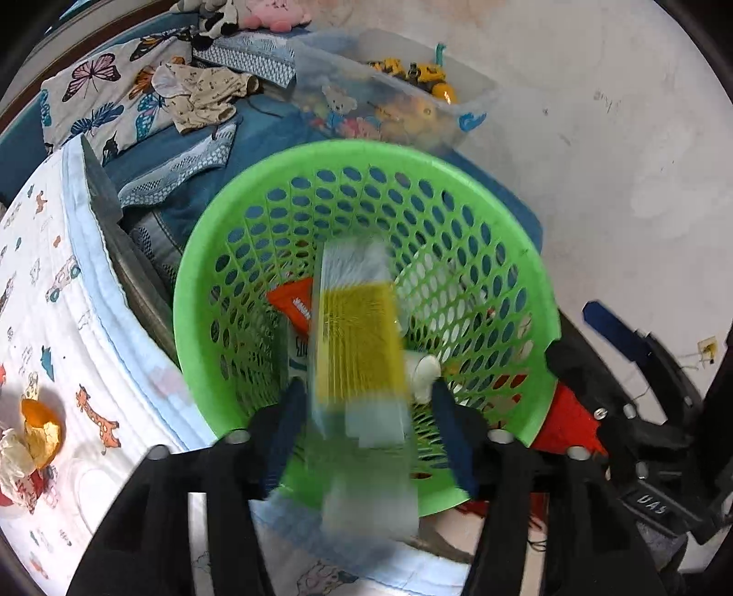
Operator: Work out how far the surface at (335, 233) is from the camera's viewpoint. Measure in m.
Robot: 0.286 m
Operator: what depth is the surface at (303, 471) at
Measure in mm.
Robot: 121 mm
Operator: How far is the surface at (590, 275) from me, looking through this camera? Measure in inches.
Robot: 26.5 in
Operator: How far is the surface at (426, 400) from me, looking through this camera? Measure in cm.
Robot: 28.2 cm
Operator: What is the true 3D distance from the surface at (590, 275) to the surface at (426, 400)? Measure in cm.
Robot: 78.1 cm
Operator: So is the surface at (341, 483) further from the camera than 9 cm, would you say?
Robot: yes
